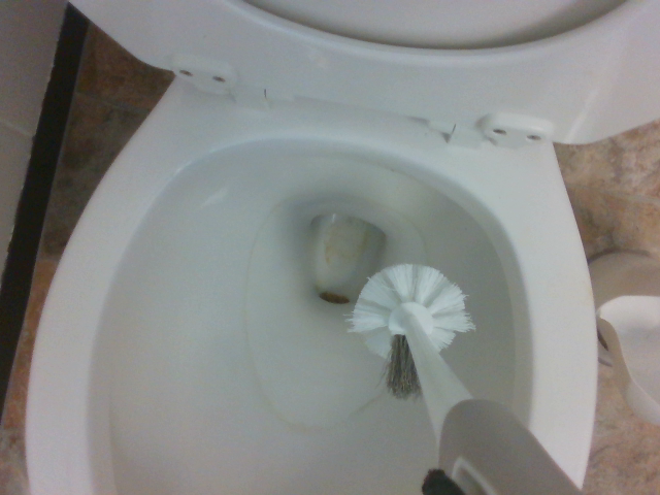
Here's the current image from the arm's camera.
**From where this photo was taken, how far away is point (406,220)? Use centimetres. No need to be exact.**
58 centimeters

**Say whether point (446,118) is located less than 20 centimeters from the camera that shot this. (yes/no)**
No

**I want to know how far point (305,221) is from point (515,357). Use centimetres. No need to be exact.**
27 centimeters

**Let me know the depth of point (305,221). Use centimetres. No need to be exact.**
63 centimeters

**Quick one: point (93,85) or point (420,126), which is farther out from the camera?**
Point (93,85)

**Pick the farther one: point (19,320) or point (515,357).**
Point (19,320)

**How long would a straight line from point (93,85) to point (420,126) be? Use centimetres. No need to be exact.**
56 centimeters

